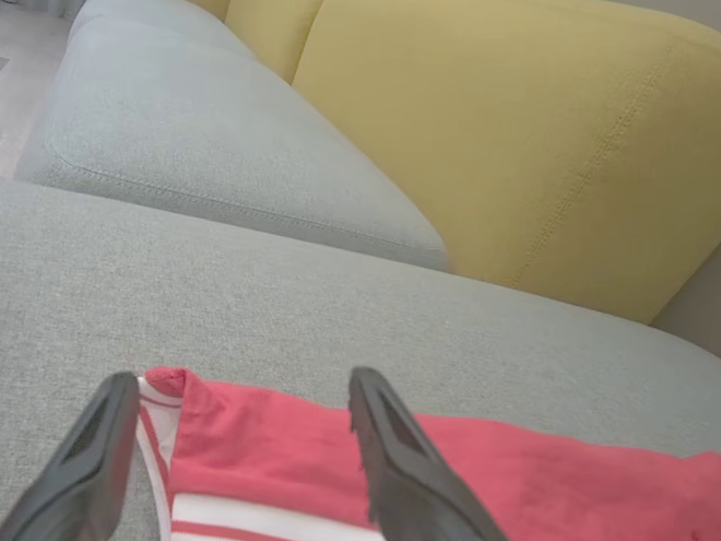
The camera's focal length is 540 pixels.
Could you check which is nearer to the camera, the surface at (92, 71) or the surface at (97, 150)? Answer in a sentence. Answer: The surface at (97, 150) is in front.
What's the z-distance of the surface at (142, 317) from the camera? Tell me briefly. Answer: Looks like 26.7 centimeters.
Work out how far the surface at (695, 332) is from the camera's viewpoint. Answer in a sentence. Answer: I'd estimate 87.6 centimeters.
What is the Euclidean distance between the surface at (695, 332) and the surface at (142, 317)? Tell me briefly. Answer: Somewhere around 85.3 centimeters.
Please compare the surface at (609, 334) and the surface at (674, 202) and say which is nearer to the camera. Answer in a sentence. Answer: That's the surface at (609, 334).
